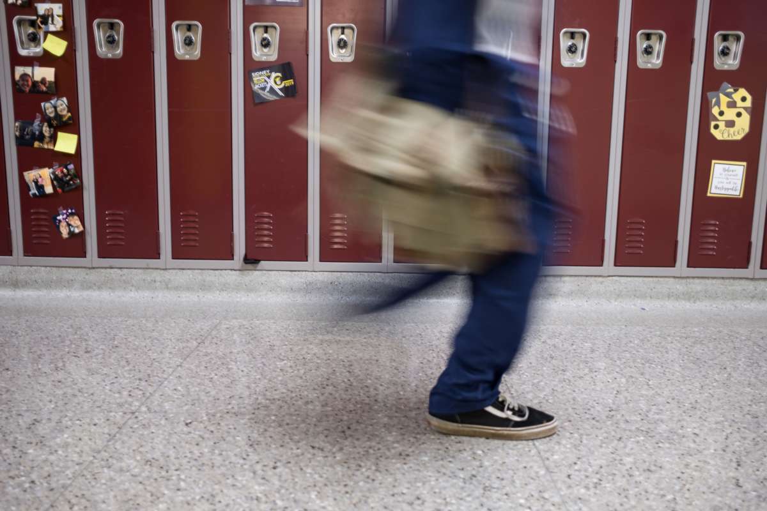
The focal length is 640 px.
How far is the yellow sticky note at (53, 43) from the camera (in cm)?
349.6
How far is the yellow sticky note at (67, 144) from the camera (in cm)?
357.8
